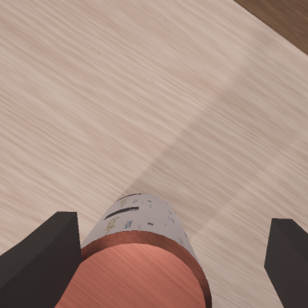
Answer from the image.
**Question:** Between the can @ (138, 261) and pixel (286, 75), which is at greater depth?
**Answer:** Pixel (286, 75).

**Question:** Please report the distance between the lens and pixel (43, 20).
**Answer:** Around 207 mm.

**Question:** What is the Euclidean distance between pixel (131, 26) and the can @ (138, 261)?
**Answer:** Around 198 mm.

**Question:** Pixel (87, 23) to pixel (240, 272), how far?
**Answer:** Around 272 mm.

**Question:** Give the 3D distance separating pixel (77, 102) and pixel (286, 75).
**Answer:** Around 202 mm.

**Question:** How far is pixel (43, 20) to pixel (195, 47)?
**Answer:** Around 138 mm.

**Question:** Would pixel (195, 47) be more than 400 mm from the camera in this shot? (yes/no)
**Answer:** No.

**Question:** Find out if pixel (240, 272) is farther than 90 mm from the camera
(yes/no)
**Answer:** Yes.

